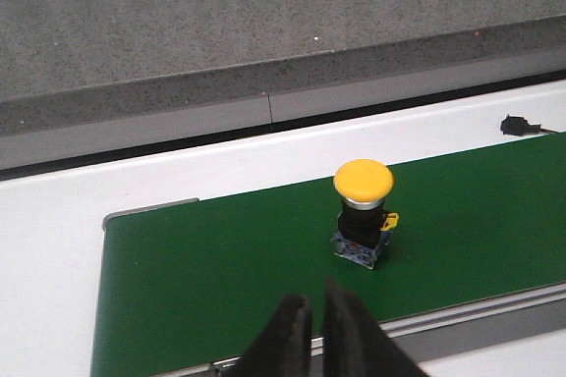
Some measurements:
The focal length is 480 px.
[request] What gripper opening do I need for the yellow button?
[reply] 4cm
